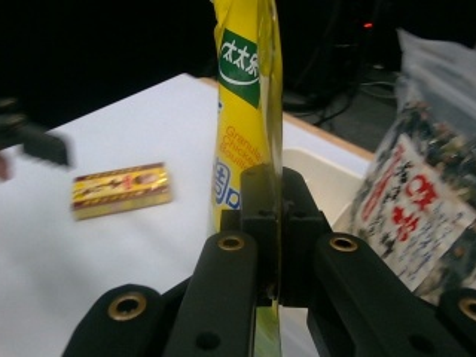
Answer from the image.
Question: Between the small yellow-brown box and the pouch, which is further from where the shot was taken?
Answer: I think the small yellow-brown box.

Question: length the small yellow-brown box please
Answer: around 12.3 centimetres

